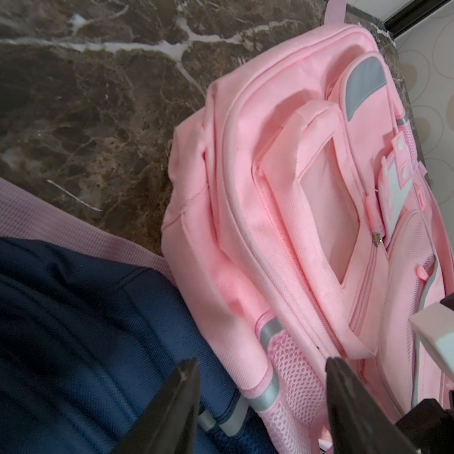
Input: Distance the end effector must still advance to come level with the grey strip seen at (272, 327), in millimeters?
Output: The grey strip seen at (272, 327) is 33 millimeters ahead.
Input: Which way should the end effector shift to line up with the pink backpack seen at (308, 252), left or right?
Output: Going by the photo, right.
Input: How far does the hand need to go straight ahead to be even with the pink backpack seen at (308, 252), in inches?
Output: It's 2.2 inches.
